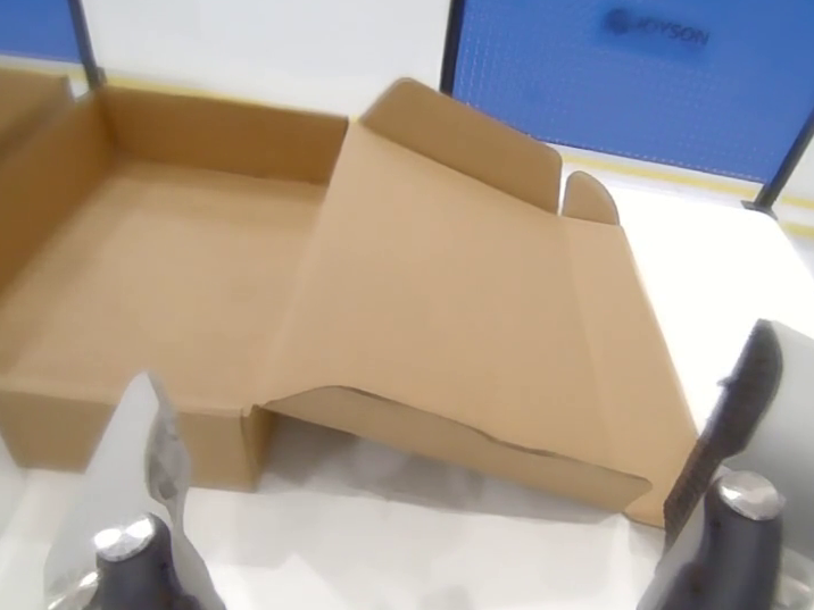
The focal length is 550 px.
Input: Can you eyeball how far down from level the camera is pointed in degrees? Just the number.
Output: 42
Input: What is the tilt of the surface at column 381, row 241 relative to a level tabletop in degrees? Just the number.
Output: 15
